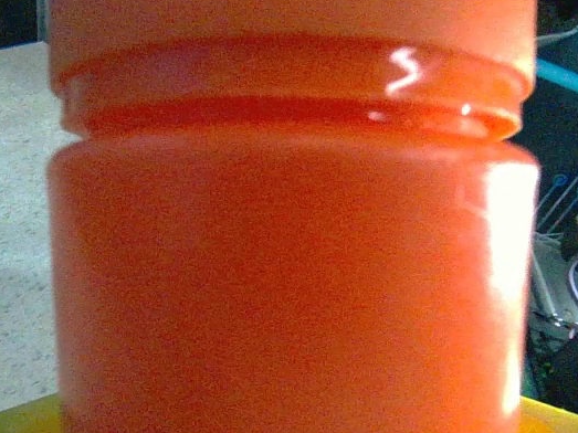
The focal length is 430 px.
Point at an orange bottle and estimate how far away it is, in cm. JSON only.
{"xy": [292, 200], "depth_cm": 4.2}
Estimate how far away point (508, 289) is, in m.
0.050
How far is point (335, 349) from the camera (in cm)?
4.3
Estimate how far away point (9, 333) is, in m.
0.275
